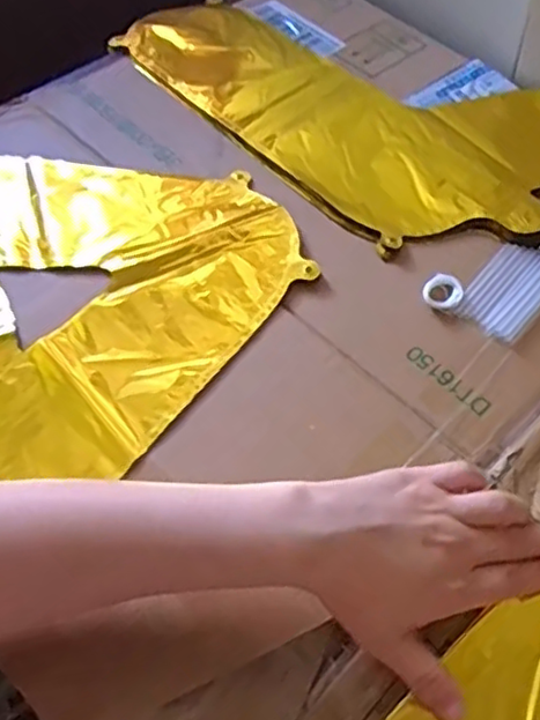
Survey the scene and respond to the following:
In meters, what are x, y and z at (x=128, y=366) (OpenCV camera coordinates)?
(-0.084, 0.004, 0.473)

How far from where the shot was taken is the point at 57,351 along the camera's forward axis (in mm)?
478

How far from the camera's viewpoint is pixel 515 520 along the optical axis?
1.254 ft

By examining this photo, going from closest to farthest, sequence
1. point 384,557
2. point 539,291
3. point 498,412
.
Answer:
point 384,557 < point 498,412 < point 539,291

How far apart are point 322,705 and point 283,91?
472mm

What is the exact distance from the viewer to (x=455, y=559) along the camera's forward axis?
0.361 metres

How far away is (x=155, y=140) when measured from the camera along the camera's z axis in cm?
59.7

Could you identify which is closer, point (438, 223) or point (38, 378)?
point (38, 378)

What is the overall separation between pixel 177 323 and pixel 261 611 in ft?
0.627

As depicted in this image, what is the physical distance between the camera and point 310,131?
58.8 centimetres

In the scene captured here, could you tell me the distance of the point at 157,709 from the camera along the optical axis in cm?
36.9

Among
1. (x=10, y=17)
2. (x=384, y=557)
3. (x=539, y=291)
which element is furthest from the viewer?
(x=10, y=17)

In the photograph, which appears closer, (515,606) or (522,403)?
(515,606)

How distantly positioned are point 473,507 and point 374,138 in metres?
0.330

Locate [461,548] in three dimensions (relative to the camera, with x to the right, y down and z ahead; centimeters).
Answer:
(9.9, 9.6, 36.6)

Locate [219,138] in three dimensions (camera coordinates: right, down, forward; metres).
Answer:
(-0.038, -0.177, 0.594)

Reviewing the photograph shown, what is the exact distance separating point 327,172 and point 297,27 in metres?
0.205

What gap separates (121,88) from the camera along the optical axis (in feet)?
2.094

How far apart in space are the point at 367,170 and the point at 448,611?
0.338 metres

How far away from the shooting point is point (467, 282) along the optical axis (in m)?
0.502

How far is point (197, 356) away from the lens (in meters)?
0.474

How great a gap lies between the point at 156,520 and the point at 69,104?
1.378 ft

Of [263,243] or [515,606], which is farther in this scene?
[263,243]
